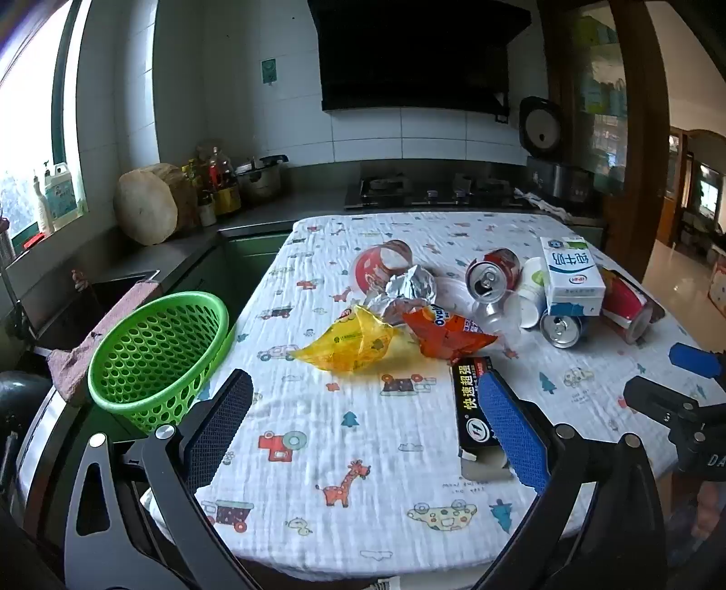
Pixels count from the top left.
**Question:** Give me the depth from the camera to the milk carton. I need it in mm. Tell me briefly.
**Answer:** Looks like 235 mm.

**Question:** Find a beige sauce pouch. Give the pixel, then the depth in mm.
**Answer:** The camera can't see the beige sauce pouch from here.

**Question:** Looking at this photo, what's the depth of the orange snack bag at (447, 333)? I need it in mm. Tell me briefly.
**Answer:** Somewhere near 241 mm.

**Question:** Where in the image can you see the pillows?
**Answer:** This photo doesn't show any pillows.

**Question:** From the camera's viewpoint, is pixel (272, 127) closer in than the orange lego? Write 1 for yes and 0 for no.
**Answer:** There isn't an orange lego in this view.

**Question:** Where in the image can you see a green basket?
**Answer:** (159, 358)

